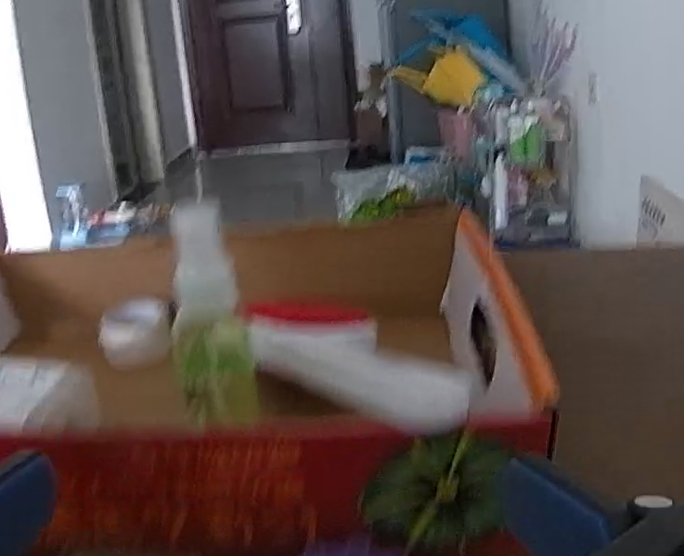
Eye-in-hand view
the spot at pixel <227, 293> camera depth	10.4 in.
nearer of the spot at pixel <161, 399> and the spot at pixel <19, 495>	The spot at pixel <19, 495>.
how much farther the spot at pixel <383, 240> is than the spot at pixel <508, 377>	6.2 in.
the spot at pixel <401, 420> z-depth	9.0 in.
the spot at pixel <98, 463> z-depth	9.2 in.
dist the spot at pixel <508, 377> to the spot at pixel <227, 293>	4.8 in.
